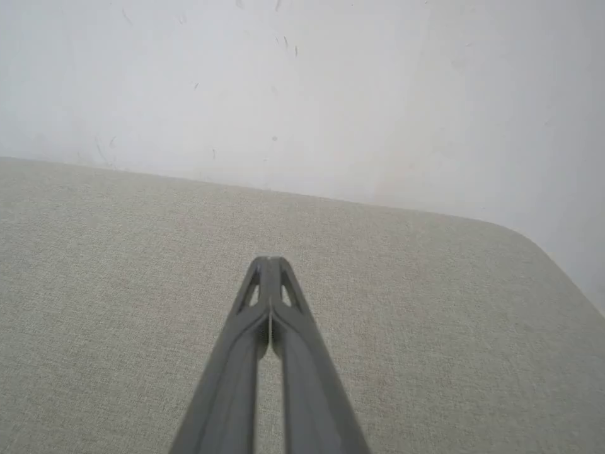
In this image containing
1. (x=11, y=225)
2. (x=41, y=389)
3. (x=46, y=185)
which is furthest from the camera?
(x=46, y=185)

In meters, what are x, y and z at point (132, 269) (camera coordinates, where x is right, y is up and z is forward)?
(-0.170, -0.043, 0.295)

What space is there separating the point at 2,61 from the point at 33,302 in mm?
622

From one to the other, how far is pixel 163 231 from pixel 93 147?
45.5 centimetres

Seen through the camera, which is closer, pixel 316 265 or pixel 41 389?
pixel 41 389

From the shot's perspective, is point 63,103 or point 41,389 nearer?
point 41,389

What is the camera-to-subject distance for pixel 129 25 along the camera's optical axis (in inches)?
19.88

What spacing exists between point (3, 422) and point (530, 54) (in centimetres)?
75.5

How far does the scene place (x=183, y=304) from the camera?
27.1 cm

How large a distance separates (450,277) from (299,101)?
0.39 m

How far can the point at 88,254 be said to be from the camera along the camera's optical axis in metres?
0.30

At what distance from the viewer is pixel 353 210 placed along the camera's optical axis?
475 millimetres

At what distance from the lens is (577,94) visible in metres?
0.53

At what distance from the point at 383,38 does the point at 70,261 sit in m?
0.53

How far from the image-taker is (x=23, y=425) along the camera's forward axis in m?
0.18

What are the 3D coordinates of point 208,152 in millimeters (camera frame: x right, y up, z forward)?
(-195, 153, 629)

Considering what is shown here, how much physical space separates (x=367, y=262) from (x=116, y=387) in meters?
0.27

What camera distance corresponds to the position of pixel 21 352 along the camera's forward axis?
0.22 metres

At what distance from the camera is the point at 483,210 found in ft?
2.15

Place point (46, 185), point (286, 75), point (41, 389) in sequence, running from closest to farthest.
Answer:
point (41, 389)
point (46, 185)
point (286, 75)

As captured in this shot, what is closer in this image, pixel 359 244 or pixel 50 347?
pixel 50 347

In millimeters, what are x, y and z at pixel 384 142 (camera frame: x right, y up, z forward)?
(150, 157, 594)

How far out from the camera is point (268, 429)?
20.7 cm
